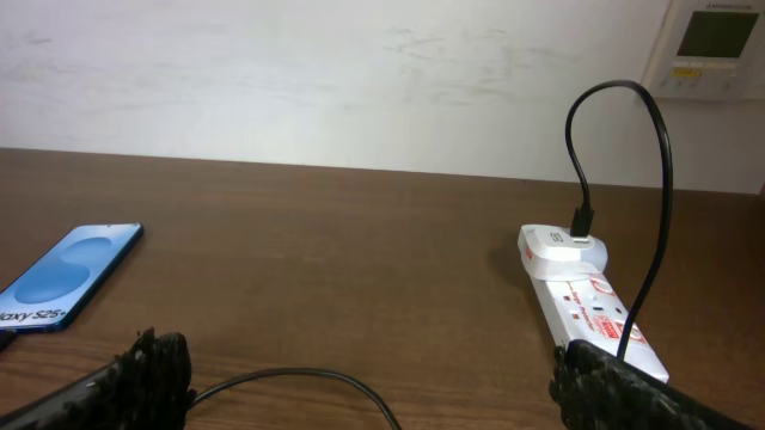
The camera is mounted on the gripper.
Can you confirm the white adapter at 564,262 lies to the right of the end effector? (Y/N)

Y.

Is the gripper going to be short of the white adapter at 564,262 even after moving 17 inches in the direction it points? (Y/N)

N.

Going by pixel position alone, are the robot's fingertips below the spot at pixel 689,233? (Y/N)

Y.

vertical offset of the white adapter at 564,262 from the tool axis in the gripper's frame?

4.3 inches down.

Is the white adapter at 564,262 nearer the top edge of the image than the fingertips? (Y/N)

Y.

